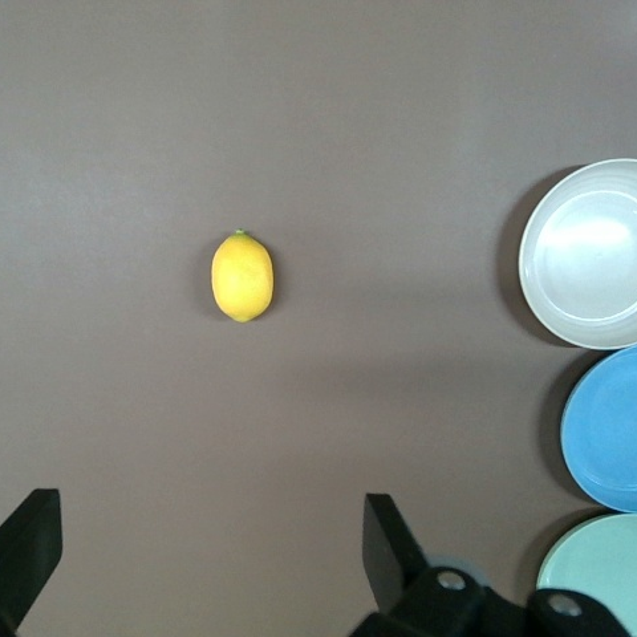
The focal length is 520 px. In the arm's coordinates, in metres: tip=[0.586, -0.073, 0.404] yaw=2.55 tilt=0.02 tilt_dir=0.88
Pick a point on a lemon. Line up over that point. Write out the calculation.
Lemon: pixel (243, 271)
Where the gripper would land: (237, 339)
Error right in the picture: about 0.007 m
Error up in the picture: about 0.075 m
Picture right, in the arm's axes = (cos(yaw), sin(yaw)) = (cos(2.55), sin(2.55)) = (-0.830, 0.558)
Picture up, in the arm's axes = (-sin(yaw), cos(yaw)) = (-0.558, -0.830)
Move = error right * picture right + error up * picture up = 0.007 * (-0.830, 0.558) + 0.075 * (-0.558, -0.830) = (-0.048, -0.058) m
Goal = tip + move = (0.586, -0.073) + (-0.048, -0.058) = (0.538, -0.131) m
Distance to move = sqrt((-0.048)^2 + (-0.058)^2) = 0.075 m
Already lined up (within 0.02 m)? 0.075 >= 0.02, so no
